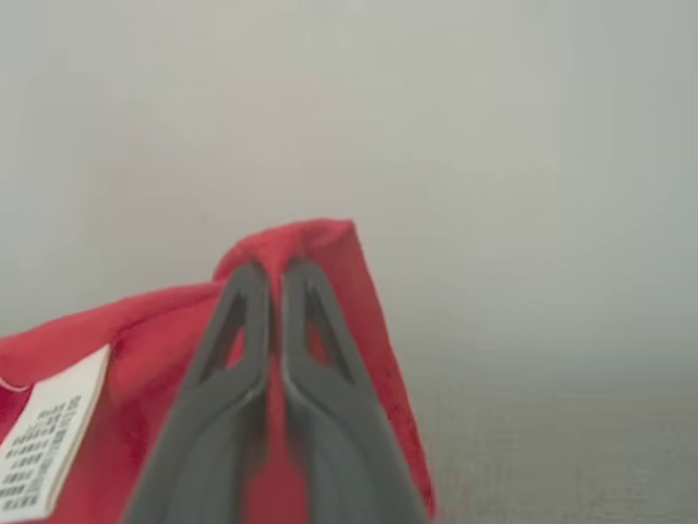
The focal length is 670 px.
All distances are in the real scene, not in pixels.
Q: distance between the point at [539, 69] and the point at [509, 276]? Approximately 14.9 centimetres.
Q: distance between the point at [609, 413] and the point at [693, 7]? Approximately 24.0 centimetres.
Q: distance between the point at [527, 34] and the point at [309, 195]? Approximately 17.4 centimetres.
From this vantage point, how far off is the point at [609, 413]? Approximately 38.6 centimetres.
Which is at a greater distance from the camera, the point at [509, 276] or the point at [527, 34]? The point at [509, 276].
